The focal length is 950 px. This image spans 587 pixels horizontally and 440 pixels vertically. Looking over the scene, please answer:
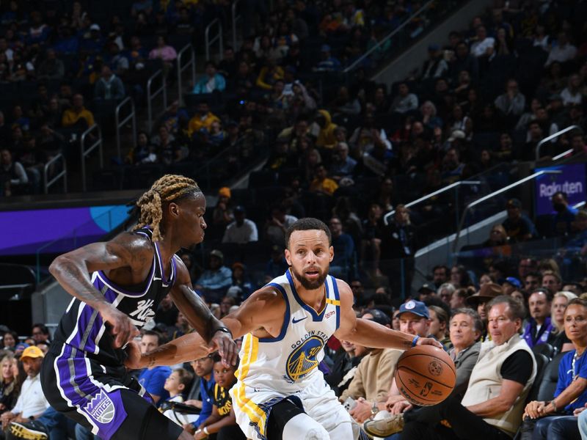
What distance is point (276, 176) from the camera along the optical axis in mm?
16078

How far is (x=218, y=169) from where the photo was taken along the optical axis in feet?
55.0

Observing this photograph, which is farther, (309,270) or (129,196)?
(129,196)

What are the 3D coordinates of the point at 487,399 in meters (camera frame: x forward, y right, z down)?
(7.45, 1.52, 1.41)

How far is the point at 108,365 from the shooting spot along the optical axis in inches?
195

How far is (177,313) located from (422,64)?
30.0 ft

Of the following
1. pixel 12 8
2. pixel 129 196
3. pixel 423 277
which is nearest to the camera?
pixel 423 277

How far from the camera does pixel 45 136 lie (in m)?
18.5

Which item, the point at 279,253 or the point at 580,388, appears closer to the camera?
the point at 580,388

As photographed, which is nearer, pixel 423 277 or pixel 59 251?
pixel 423 277

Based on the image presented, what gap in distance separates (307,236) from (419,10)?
48.2 feet

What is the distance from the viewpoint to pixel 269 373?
5727 mm

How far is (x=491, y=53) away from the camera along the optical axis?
17.0 metres

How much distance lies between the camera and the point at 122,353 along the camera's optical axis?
501 centimetres

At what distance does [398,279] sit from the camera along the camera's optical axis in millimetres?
12047

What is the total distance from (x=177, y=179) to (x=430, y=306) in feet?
13.5

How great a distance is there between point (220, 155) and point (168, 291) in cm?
1173

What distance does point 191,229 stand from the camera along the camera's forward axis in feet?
16.8

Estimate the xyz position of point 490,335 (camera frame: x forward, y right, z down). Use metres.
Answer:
(7.82, 1.62, 0.95)

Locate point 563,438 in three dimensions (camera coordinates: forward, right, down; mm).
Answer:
(6727, 1912, 1553)

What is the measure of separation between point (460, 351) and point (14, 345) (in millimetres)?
7184

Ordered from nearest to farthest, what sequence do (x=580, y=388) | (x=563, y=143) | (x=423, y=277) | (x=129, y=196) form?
(x=580, y=388), (x=423, y=277), (x=563, y=143), (x=129, y=196)

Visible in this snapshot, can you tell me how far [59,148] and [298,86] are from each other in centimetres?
487
